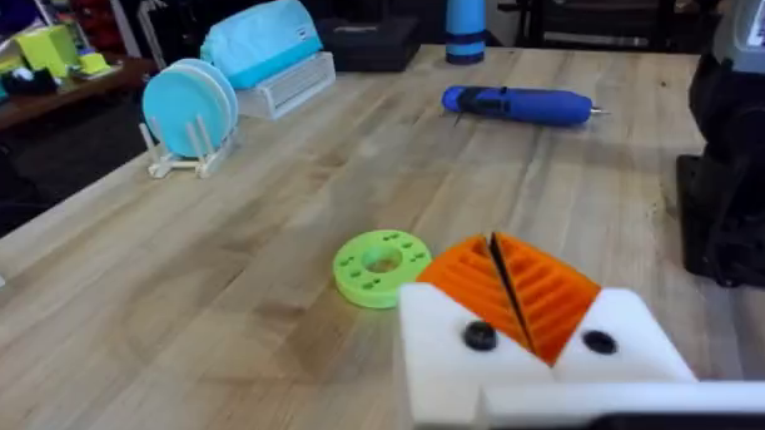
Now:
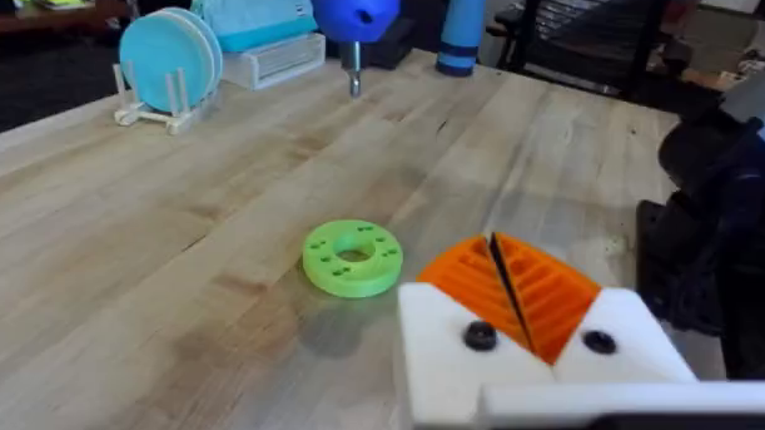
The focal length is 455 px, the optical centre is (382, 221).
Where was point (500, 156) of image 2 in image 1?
[521, 137]
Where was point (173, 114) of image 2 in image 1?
[200, 159]
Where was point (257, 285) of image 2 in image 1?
[295, 309]
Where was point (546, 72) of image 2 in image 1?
[569, 37]
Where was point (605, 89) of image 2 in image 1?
[636, 42]
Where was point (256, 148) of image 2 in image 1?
[280, 176]
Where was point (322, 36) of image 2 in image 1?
[329, 54]
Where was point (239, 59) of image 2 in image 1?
[253, 93]
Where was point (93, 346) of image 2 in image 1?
[154, 390]
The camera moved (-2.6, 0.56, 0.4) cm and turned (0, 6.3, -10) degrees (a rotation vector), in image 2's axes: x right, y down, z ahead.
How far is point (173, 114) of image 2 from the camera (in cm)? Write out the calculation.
In image 1: (200, 159)
Lens distortion: small
Corrected for the turn = (200, 159) rotated by (0, -6.3, 10) degrees = (154, 119)
Disparity in x = 154 - 173 = -19 px
Pixels from centre = 154 - 382 = -228 px
Depth = (focal length × move right - pixels from centre × move ahead) / disparity = (455 × (-2.6) - (-228) × 0.4) / (-19) = (-1183 - (-91.2)) / (-19) = -1091.8 / (-19) = 57.5 cm
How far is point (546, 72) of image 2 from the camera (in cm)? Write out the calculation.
In image 1: (569, 37)
Lens distortion: small
Corrected for the turn = (569, 37) rotated by (0, -6.3, 10) degrees = (540, 74)
Disparity in x = 540 - 546 = -6 px, too small to triangulate
Estimated depth ≈ 176.0 cm
